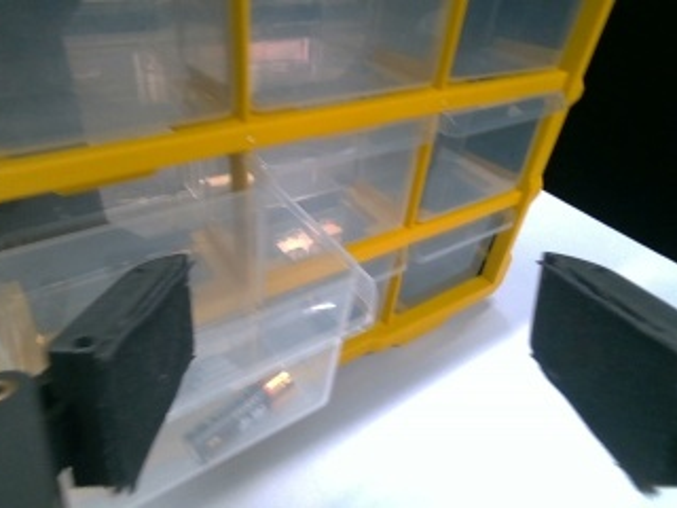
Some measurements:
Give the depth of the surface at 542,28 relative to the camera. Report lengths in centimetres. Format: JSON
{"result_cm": 29.7}
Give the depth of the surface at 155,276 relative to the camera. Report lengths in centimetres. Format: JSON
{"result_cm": 8.5}
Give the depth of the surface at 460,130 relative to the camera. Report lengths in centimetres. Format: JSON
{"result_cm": 27.3}
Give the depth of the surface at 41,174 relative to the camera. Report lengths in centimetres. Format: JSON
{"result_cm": 15.7}
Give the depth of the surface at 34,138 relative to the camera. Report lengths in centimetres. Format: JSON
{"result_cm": 15.7}
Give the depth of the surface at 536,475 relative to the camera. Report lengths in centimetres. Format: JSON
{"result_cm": 31.5}
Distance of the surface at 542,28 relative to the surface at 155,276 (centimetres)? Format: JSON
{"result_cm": 30.6}
